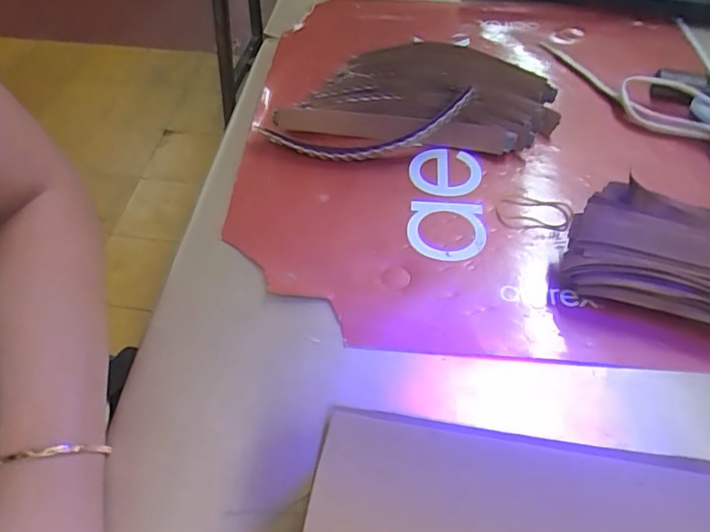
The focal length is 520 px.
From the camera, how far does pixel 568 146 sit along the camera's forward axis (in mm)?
435

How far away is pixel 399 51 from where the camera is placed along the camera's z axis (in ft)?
1.519

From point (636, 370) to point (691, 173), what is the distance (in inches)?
7.47

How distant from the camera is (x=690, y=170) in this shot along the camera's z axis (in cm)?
40.8

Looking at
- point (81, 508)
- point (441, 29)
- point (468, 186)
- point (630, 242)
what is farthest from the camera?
point (441, 29)

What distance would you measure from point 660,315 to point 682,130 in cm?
19.0

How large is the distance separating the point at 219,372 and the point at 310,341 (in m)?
0.058

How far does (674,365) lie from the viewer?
31.5cm

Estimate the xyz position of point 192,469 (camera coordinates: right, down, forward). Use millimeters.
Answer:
(-87, 110, 282)

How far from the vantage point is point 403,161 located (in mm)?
416

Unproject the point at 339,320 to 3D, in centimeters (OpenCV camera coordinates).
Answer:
(-1.0, 3.5, 33.0)

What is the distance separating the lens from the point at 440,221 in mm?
379

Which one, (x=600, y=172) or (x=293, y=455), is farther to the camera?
(x=600, y=172)

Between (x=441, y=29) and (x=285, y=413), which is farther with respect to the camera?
(x=441, y=29)

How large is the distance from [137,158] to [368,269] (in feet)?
4.320

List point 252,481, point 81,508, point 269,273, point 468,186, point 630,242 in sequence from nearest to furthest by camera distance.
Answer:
point 81,508, point 252,481, point 630,242, point 269,273, point 468,186

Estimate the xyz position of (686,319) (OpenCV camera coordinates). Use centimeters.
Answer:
(20.0, 3.2, 31.6)

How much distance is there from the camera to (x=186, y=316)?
33.8cm

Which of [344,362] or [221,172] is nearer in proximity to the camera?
[344,362]

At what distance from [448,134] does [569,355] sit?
0.191 metres

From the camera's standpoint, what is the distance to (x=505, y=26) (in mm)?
544

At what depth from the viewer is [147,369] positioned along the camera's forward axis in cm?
31.7

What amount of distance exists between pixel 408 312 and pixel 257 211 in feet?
0.456
